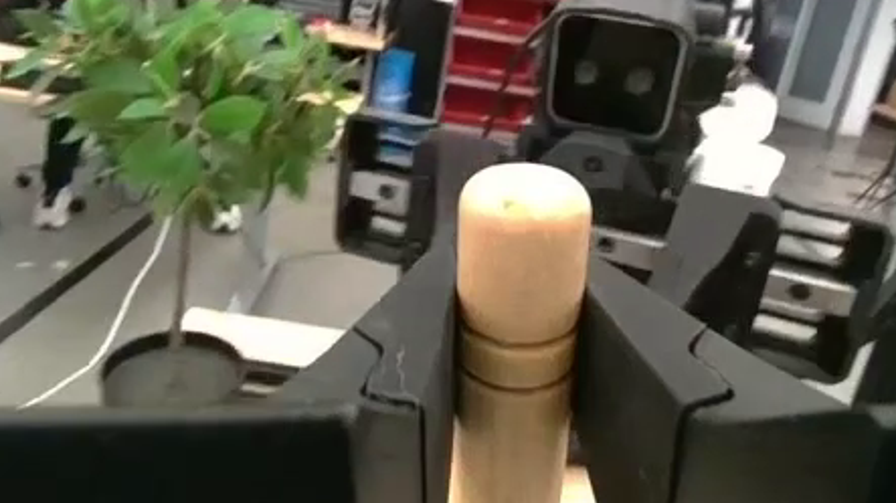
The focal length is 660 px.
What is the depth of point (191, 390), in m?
0.57
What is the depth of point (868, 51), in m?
5.16
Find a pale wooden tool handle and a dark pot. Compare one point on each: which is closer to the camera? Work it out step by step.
Pale wooden tool handle: pixel (522, 203), depth ≈ 7.9 cm
Dark pot: pixel (154, 376), depth ≈ 57.7 cm
Compare the depths: 7.9 < 57.7
Closer: pale wooden tool handle
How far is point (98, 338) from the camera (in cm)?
210.4
